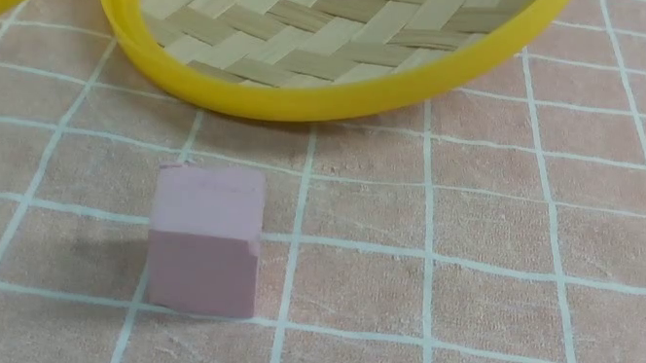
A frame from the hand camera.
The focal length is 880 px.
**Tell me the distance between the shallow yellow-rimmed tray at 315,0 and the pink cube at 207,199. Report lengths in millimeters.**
180

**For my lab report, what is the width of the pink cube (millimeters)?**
33

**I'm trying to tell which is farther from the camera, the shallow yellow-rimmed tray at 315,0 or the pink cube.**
shallow yellow-rimmed tray

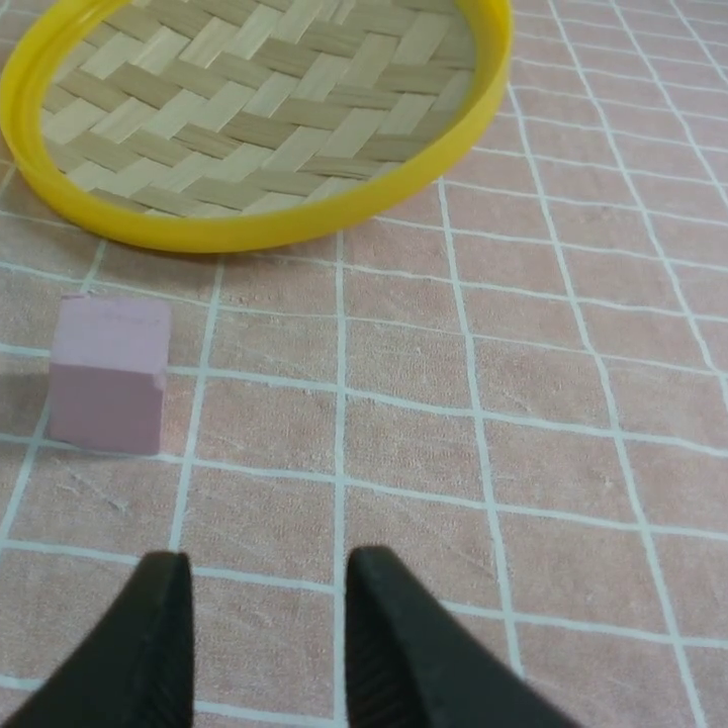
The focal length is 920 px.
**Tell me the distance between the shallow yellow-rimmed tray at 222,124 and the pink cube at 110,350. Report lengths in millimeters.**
188

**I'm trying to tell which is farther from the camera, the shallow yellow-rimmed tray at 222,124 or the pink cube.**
shallow yellow-rimmed tray

